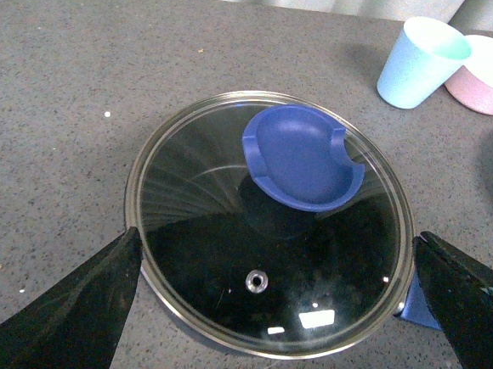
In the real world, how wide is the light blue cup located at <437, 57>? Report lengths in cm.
roughly 6.4cm
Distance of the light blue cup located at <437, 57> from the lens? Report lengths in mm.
Maybe 336mm.
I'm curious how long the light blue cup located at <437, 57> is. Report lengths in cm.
10.4cm end to end.
